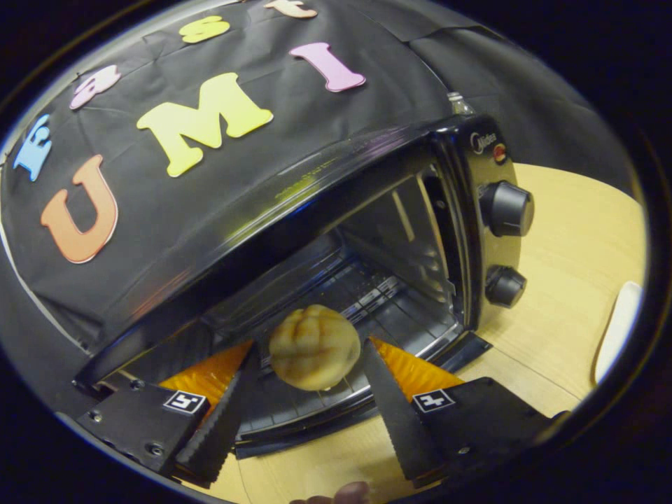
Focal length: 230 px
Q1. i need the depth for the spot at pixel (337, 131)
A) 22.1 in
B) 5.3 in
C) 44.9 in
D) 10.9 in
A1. A

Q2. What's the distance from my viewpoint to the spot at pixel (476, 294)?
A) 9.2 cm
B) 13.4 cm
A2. B

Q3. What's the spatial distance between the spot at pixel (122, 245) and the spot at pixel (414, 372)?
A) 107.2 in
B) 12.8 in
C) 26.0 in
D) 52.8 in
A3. C

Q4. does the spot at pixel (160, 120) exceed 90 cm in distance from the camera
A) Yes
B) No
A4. B

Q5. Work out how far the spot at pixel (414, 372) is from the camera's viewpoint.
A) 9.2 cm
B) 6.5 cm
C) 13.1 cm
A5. A

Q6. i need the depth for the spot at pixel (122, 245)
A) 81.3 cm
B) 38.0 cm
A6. B

